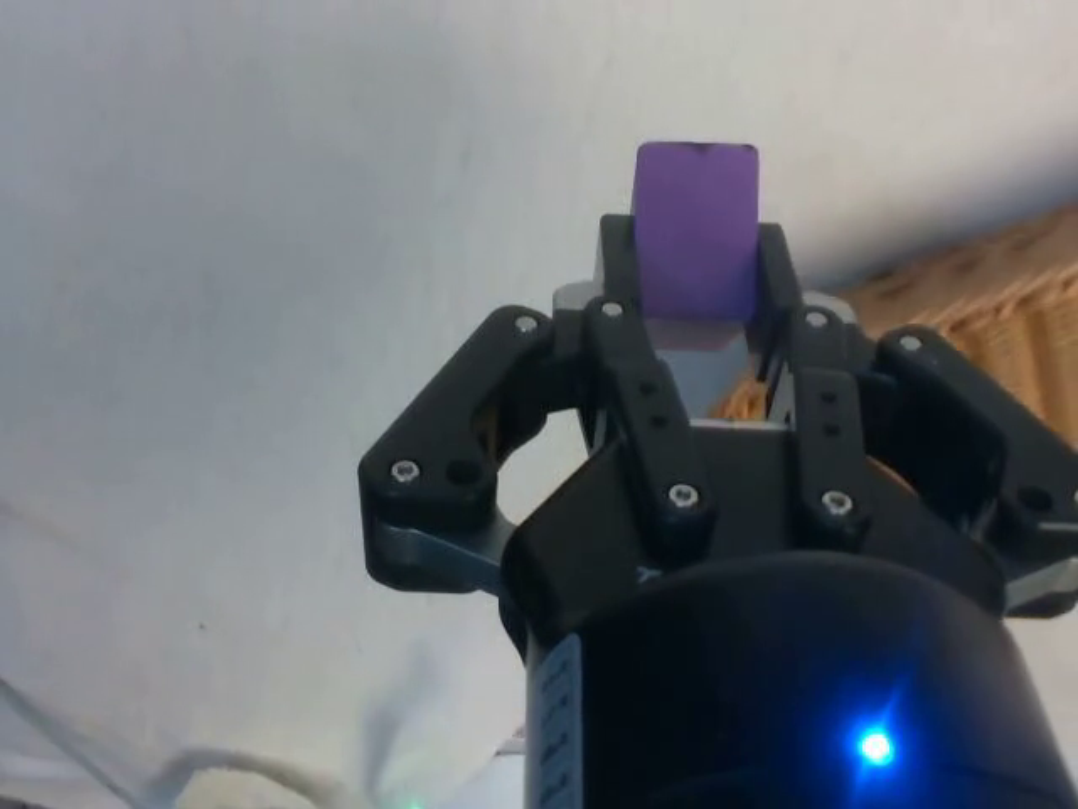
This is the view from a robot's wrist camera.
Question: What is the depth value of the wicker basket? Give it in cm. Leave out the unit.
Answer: 35.9

